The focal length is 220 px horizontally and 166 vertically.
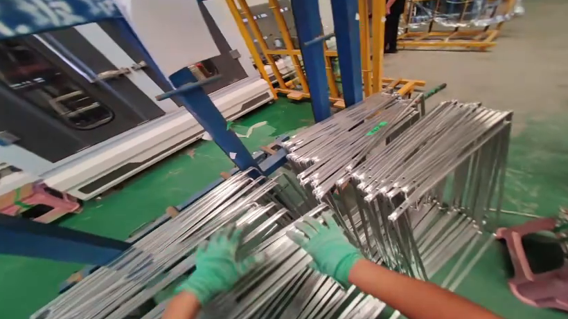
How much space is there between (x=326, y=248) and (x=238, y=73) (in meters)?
2.342

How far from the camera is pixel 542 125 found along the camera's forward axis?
66.84 inches

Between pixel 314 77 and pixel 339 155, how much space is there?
14.12 inches

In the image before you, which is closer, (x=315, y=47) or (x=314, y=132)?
(x=315, y=47)

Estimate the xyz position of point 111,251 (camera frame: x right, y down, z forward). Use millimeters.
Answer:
(-414, 288, 625)

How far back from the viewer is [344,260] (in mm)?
434

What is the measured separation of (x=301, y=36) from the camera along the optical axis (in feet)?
1.880

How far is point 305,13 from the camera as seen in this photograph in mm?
515

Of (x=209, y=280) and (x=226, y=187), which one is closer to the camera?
(x=209, y=280)

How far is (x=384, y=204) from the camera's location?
54.8 centimetres

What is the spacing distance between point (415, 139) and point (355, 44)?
1.459ft

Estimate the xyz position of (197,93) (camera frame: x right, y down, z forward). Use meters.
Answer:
(-0.188, -0.192, 0.479)

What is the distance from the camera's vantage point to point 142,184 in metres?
2.298

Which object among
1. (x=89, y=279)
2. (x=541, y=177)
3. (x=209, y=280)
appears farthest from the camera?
(x=541, y=177)

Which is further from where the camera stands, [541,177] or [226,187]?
[541,177]

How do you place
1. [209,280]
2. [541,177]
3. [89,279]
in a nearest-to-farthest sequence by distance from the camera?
[209,280] < [89,279] < [541,177]

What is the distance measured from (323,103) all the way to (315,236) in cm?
58.6

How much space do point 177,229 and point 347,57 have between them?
84.0 centimetres

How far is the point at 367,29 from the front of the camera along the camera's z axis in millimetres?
1297

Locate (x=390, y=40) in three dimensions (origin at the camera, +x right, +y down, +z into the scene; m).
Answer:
(1.416, -2.106, 2.541)

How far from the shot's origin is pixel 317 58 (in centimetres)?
63.2

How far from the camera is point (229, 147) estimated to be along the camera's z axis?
63.8cm

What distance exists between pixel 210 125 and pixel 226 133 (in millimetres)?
49
